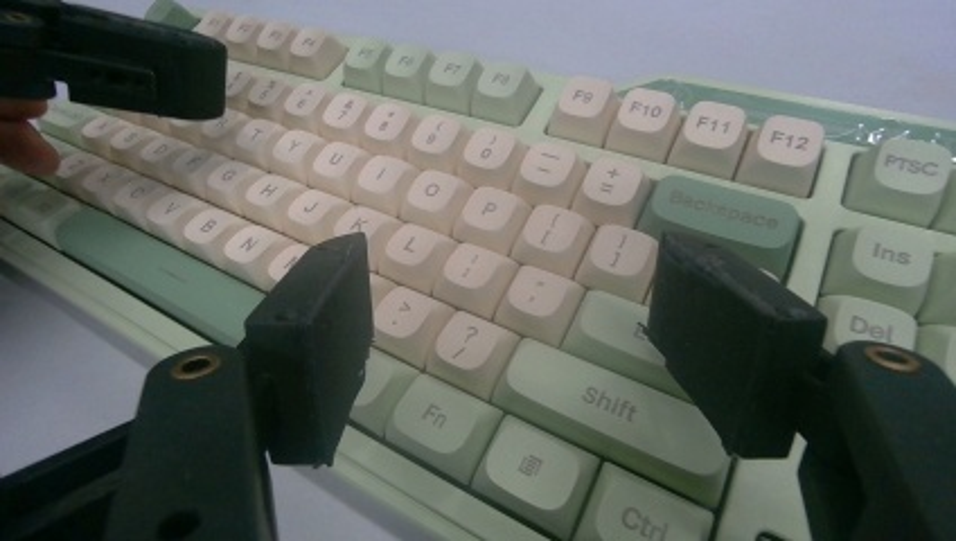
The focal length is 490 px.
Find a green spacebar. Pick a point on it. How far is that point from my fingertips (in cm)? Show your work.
Where the fingertips would meet: at (515, 307), depth ≈ 11.2 cm
Green spacebar: at (188, 287), depth ≈ 14.1 cm
Forward = object depth - fingertip depth = 14.1 - 11.2 = 2.9 cm
Right of the fingertips ≈ -9.3 cm
Down from the fingertips ≈ -0.4 cm
Straight-line distance = √(forward² + right² + down²) = √(2.9² + (-9.3)² + (-0.4)²) = 9.7 cm
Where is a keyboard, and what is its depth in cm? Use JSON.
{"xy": [512, 174], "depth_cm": 14.4}
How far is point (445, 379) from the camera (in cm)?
11.8
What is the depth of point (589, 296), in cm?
11.9
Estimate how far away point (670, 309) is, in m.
0.089
